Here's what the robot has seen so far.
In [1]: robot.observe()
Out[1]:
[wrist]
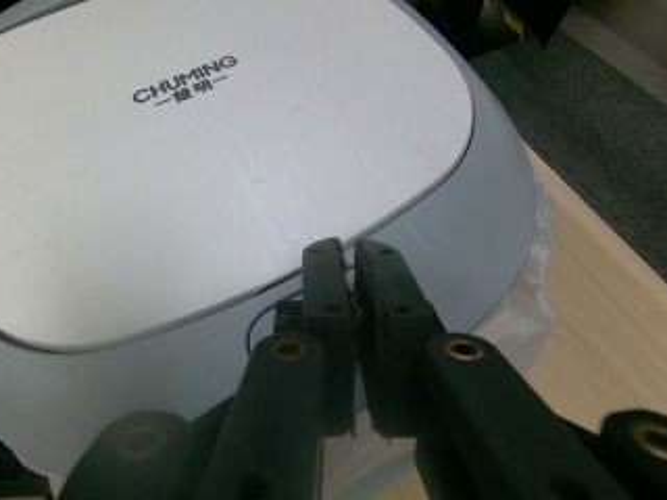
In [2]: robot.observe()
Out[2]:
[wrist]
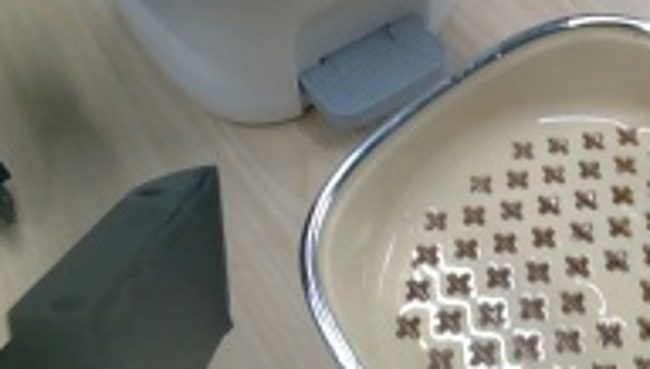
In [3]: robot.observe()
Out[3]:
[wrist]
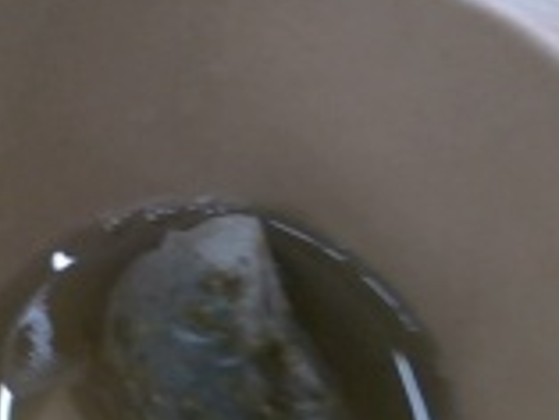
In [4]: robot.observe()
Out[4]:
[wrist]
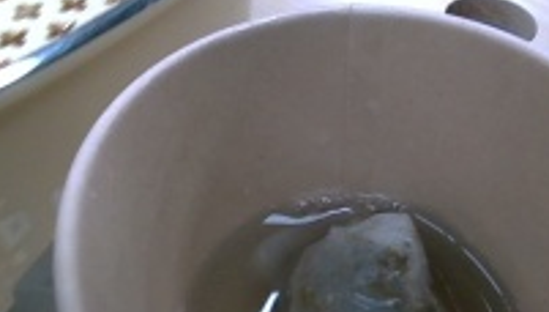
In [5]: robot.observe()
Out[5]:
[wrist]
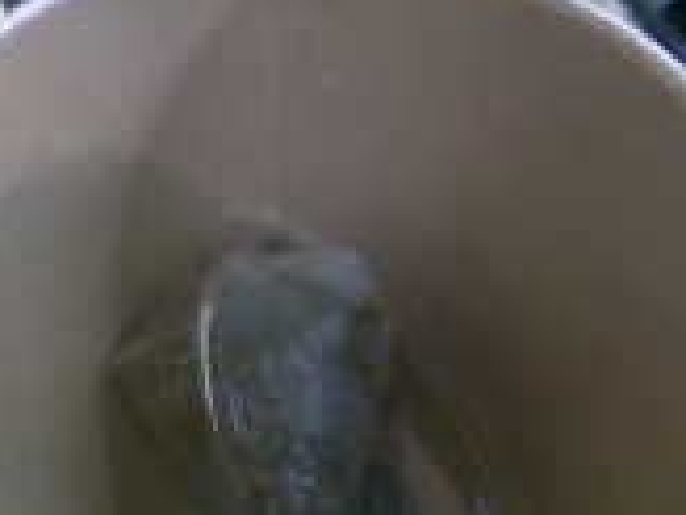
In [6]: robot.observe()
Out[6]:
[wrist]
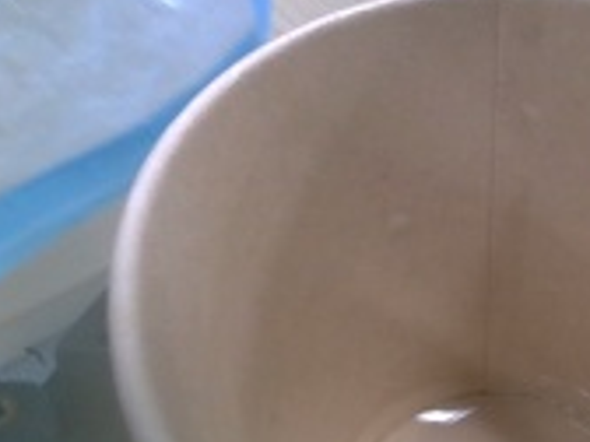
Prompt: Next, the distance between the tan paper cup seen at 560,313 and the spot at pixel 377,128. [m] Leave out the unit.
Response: 0.062

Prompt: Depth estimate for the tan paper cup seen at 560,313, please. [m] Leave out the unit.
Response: 0.142

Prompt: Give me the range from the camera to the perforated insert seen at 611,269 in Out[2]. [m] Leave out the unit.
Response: 0.199

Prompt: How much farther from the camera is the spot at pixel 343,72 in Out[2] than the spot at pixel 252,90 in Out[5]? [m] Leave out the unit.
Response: 0.235

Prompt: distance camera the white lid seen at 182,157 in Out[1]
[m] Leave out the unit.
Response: 0.125

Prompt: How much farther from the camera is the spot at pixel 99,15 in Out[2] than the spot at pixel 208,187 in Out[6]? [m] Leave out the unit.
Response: 0.350

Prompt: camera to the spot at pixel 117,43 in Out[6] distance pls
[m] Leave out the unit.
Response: 0.208

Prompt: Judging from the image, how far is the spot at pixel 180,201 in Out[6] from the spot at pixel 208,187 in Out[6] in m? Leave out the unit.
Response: 0.005

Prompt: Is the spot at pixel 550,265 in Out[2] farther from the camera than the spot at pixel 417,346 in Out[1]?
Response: Yes

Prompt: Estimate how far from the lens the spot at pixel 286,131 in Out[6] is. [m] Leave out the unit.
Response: 0.094

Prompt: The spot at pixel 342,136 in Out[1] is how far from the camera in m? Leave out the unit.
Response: 0.128

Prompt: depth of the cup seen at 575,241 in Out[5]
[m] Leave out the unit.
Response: 0.106

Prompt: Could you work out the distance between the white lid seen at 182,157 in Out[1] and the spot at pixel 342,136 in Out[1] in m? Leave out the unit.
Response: 0.045

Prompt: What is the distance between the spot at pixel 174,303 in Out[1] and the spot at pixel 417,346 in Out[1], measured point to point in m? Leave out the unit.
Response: 0.057

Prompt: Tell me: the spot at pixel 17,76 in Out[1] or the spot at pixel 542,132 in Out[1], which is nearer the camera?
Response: spot at pixel 17,76 in Out[1]

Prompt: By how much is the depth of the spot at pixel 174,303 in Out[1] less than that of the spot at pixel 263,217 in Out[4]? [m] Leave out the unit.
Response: 0.032

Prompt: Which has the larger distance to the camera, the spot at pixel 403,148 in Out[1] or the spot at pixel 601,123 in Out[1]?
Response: spot at pixel 601,123 in Out[1]

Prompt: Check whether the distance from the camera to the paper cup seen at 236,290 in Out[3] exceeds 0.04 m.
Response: Yes

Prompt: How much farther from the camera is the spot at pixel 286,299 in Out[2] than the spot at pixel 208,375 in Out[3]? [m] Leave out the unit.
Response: 0.228

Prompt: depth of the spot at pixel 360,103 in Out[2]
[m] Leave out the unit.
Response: 0.337

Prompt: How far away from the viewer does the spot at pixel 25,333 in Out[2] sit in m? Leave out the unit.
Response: 0.068

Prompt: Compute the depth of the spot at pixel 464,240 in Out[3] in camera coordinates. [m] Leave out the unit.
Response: 0.080

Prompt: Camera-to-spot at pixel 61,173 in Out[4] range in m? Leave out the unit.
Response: 0.112

